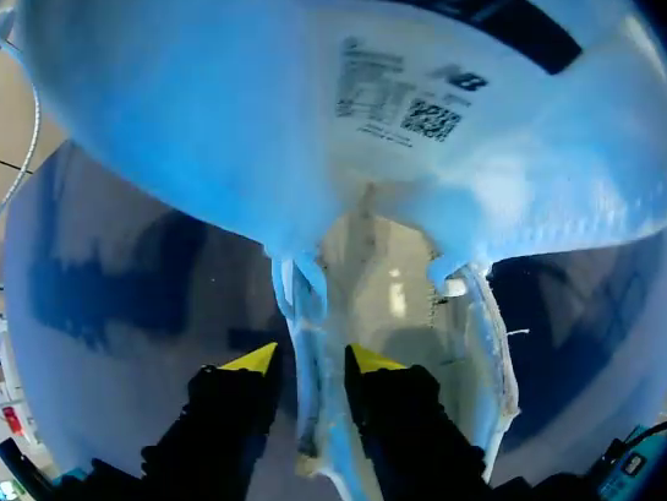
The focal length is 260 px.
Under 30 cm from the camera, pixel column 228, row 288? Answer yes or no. Yes.
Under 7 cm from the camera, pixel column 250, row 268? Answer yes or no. No.
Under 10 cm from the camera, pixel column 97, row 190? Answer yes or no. No.
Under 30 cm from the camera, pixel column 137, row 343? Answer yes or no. Yes.
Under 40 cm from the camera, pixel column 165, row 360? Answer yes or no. Yes.
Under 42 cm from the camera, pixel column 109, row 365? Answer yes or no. Yes.
